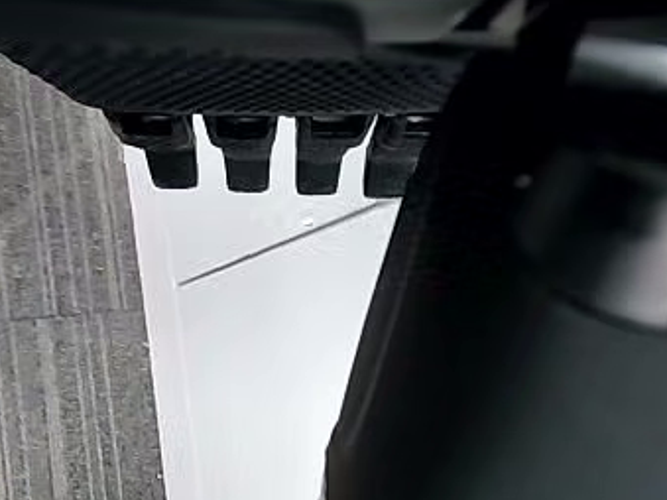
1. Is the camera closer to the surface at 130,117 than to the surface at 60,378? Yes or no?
Yes.
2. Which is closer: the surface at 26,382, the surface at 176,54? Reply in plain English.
The surface at 176,54, I think.
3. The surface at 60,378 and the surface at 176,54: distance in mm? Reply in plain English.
The distance is about 568 mm.
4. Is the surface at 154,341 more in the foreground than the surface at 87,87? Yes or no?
No.
